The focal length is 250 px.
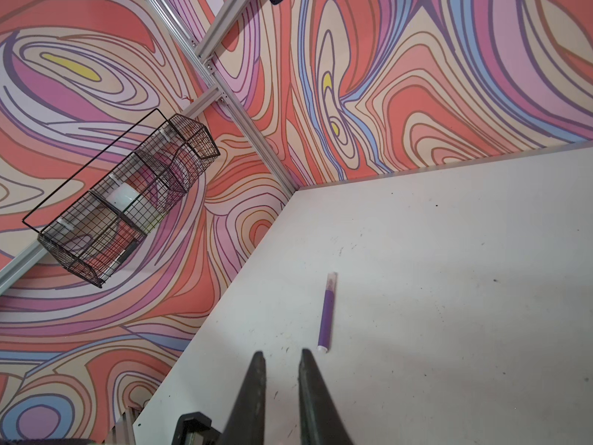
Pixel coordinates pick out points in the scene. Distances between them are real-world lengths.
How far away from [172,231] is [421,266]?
0.580 meters

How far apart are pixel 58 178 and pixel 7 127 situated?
0.115 metres

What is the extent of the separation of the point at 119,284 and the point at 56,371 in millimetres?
195

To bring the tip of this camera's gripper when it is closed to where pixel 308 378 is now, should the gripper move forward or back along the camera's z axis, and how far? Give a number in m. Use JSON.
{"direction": "back", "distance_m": 0.017}

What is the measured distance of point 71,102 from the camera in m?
0.508

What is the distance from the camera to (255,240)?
2.625ft

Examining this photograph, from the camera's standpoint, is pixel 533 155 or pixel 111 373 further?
pixel 111 373

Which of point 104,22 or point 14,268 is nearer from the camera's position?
point 14,268

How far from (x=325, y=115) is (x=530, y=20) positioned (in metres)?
0.357

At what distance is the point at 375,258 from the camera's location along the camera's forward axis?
44.9cm

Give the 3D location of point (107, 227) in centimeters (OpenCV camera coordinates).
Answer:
(-42.6, 1.0, 52.9)

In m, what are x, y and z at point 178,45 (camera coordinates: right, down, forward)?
(-0.320, -0.449, 0.649)

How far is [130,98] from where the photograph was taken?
0.579m

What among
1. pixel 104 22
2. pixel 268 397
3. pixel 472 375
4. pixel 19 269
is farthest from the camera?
pixel 104 22

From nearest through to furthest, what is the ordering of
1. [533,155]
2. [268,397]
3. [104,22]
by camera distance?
1. [268,397]
2. [533,155]
3. [104,22]

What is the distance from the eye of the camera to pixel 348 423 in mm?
303

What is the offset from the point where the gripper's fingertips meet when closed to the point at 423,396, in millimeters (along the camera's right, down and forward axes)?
(145, 127, 187)

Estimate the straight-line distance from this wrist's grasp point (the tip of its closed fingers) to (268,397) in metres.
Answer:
0.355

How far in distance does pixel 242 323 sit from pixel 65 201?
45.1 cm

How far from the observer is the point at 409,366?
0.307 m

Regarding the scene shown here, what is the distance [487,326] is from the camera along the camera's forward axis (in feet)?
0.963

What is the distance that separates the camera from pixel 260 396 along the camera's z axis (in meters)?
0.071

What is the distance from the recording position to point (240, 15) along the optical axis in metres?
0.548

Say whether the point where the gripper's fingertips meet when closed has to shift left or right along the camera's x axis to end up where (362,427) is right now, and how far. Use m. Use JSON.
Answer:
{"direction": "right", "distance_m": 0.082}

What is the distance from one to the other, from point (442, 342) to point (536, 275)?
0.124 meters

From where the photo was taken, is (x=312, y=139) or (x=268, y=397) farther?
(x=312, y=139)

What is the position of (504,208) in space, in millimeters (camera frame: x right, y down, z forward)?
(293, -18, 376)
